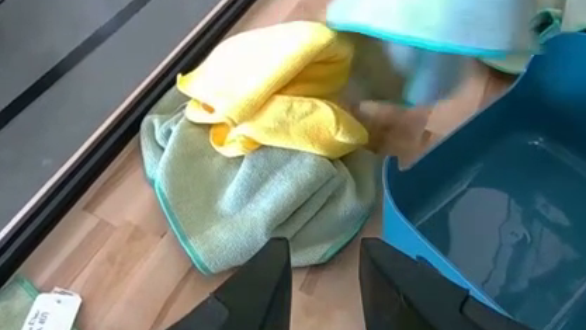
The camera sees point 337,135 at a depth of thirty-nine centimetres.
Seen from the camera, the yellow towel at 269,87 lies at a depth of thirty-eight centimetres.
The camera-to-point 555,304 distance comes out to thirty-eight centimetres.
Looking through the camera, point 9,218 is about one hundred forty-three centimetres away.
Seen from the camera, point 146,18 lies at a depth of two hundred six centimetres.
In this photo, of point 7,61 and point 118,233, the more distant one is point 7,61.
